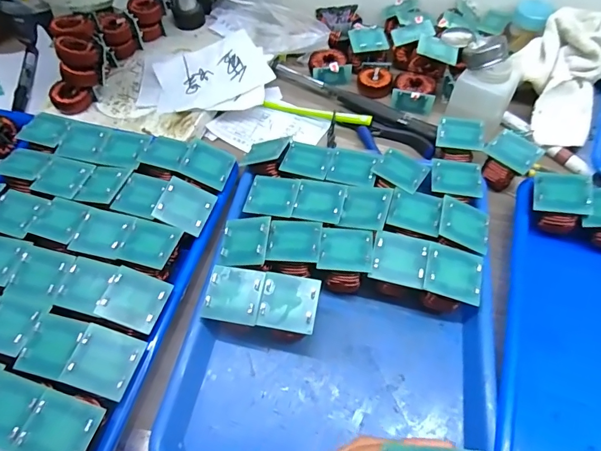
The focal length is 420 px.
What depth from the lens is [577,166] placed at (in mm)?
458

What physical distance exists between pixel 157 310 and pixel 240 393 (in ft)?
0.317

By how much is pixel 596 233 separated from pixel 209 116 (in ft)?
1.422

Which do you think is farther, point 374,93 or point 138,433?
point 374,93

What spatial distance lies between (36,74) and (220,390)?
0.521 metres

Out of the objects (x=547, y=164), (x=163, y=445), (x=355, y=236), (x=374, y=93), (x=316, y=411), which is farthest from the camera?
(x=374, y=93)

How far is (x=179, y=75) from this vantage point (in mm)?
523

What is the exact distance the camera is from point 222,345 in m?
0.364

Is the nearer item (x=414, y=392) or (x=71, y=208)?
(x=414, y=392)

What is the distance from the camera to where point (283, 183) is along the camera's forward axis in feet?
1.322

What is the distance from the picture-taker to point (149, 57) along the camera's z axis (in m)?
0.554

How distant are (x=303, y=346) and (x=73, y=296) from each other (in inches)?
7.86

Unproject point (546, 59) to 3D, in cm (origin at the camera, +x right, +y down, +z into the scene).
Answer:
(28.8, -19.4, 48.5)

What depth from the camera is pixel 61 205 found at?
15.70 inches

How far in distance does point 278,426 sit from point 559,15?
0.549 meters

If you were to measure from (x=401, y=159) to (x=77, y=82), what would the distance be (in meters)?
0.383

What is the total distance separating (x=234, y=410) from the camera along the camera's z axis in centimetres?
33.6

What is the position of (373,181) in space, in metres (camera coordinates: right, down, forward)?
(0.071, -0.042, 0.405)

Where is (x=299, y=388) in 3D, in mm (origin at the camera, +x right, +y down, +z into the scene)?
(-1, 134, 343)

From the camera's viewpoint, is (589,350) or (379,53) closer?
(589,350)

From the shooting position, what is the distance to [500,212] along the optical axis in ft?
1.425

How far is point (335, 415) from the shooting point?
1.084 feet

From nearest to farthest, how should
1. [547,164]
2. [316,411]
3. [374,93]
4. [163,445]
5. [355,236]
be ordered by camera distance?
1. [163,445]
2. [316,411]
3. [355,236]
4. [547,164]
5. [374,93]
